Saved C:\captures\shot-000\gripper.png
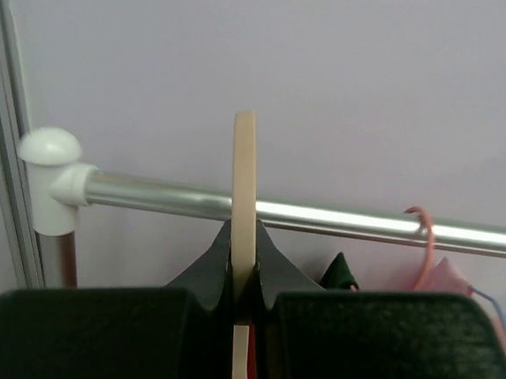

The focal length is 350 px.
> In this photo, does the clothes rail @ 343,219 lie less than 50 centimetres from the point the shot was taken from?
yep
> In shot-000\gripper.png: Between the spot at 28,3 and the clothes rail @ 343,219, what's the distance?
roughly 36.9 centimetres
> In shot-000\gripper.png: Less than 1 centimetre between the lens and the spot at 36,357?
nope
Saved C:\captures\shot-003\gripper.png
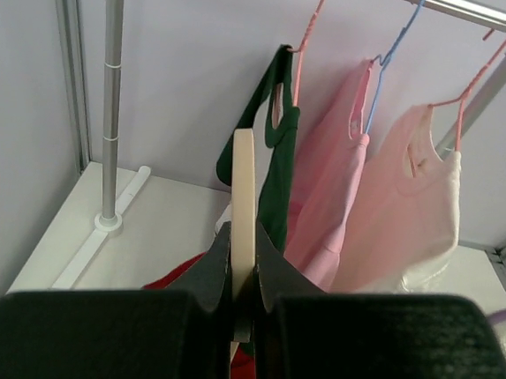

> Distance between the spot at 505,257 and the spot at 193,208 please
roughly 91.6 centimetres
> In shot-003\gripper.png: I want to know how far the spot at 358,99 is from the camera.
roughly 50.7 centimetres
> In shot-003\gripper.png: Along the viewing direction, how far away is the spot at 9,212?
roughly 57.7 centimetres
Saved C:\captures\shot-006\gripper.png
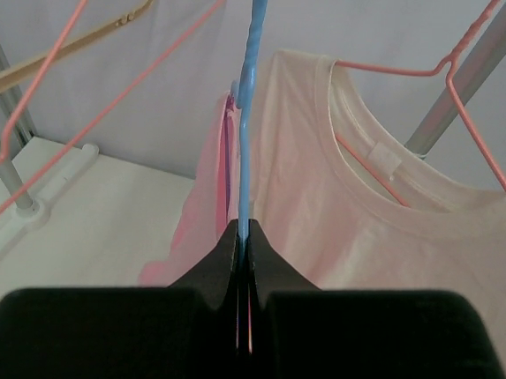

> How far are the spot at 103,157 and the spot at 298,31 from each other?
roughly 49.5 centimetres
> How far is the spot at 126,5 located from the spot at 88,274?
roughly 43.4 centimetres
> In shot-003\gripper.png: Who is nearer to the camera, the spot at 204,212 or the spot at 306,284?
the spot at 306,284
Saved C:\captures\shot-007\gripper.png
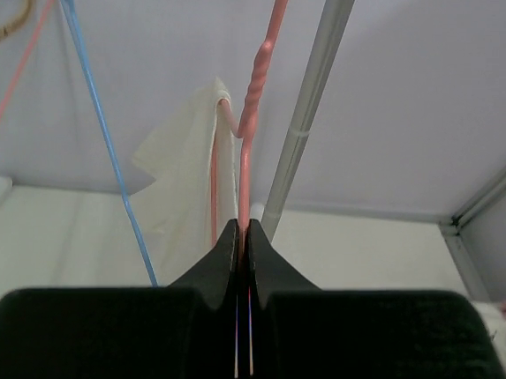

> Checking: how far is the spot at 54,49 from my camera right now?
roughly 49.3 centimetres
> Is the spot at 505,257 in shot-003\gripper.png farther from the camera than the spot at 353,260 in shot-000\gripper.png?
yep
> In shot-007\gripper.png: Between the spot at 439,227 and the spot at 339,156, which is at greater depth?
the spot at 439,227
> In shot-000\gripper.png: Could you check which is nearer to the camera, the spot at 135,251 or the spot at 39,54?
the spot at 39,54
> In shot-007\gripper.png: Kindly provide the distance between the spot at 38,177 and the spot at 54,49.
roughly 31.2 centimetres
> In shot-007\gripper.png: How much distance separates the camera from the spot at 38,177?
roughly 69.8 centimetres
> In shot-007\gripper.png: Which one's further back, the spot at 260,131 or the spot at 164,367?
the spot at 260,131
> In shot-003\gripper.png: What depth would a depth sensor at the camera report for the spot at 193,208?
roughly 82.5 centimetres
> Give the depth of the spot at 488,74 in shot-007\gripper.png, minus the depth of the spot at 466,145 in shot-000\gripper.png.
14.6 centimetres
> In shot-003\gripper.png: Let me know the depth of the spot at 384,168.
roughly 53.6 centimetres
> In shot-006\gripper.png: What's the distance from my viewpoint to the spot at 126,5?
roughly 49.2 centimetres
